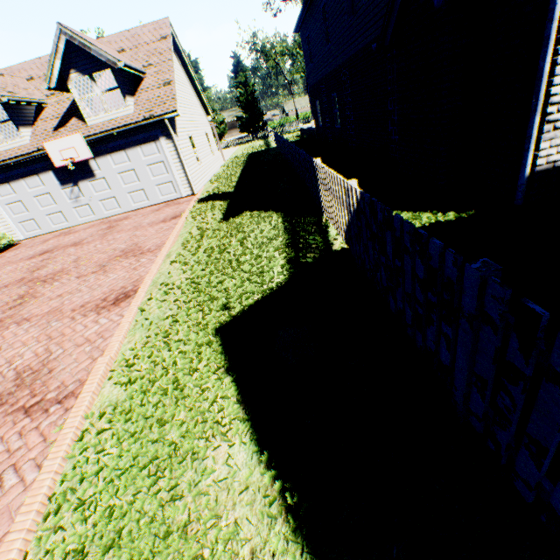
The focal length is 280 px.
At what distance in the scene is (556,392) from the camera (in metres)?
1.23

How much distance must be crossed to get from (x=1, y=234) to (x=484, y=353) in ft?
62.7

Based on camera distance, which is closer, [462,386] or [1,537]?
[462,386]

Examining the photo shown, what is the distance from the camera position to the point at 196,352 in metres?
4.11

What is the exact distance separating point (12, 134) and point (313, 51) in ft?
73.2

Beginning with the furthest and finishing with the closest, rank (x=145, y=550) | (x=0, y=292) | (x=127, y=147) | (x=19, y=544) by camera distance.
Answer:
(x=127, y=147), (x=0, y=292), (x=19, y=544), (x=145, y=550)

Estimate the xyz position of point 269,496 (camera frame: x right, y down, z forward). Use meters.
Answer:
(-0.09, 1.92, 2.48)

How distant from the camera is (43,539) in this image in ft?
8.64

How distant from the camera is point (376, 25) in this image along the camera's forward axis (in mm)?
8258

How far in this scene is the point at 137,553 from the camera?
2.40 meters

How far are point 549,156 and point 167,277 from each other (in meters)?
7.23

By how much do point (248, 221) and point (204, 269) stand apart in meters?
2.37

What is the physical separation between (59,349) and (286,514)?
488 centimetres

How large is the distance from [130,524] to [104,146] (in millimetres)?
14561

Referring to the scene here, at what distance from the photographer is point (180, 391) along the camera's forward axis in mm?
3662

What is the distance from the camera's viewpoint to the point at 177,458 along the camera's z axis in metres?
3.00

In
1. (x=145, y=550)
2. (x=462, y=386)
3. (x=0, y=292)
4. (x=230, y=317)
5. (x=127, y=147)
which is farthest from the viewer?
(x=127, y=147)

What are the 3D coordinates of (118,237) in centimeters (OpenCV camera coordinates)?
(-600, -158, 1040)

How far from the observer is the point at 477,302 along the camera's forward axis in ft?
5.40

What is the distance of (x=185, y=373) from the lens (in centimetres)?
389

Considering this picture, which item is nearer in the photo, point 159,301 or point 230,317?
point 230,317

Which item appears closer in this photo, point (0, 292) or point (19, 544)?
point (19, 544)

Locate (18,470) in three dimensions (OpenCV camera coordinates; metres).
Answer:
(-3.04, 2.22, 3.26)
